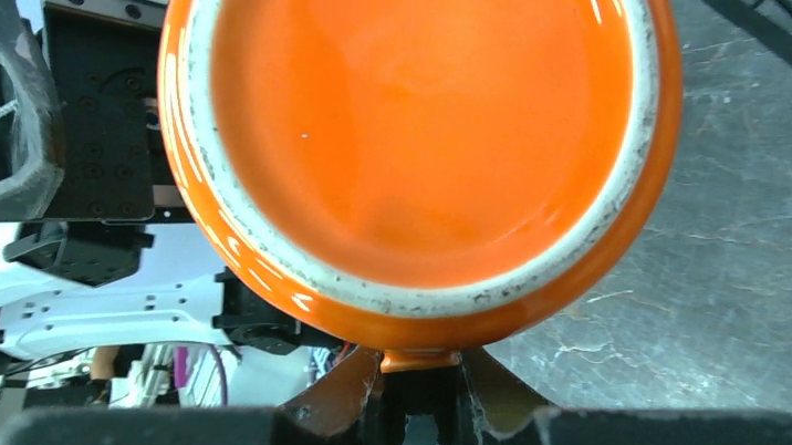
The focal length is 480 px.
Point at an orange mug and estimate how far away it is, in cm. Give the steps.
Position in the image: (420, 146)
Endpoints: (176, 179), (665, 179)
Size in the image = 665 - 176 = 489 px
Real size ≈ 9.4 cm
Distance = focal length × real size / size in the image = 480 × 9.4 / 489 = 9.2 cm
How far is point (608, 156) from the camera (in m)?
0.09
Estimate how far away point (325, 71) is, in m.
0.10
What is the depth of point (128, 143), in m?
0.19
